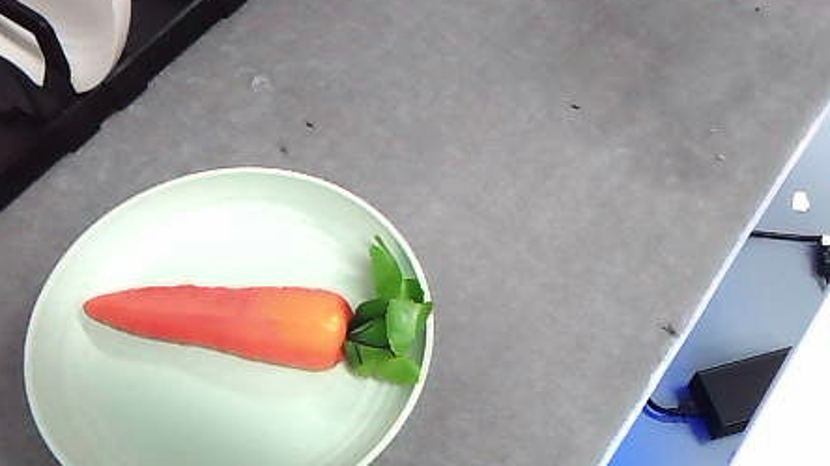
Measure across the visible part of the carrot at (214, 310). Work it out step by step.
Real span: about 12.3 cm
Edges: (117, 292), (345, 335)
Span in the image = sqrt((345 - 117)^2 + (335 - 292)^2) = 232 px
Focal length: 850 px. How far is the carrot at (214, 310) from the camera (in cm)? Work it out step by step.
Depth = focal length * real span / span in the image = 850 * 12.3 / 232 = 45.1 cm
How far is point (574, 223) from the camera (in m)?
0.494
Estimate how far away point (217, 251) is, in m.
0.473
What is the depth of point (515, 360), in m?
0.453
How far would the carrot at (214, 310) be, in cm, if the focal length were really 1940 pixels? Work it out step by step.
Depth = focal length * real span / span in the image = 1940 * 12.3 / 232 = 102.9 cm
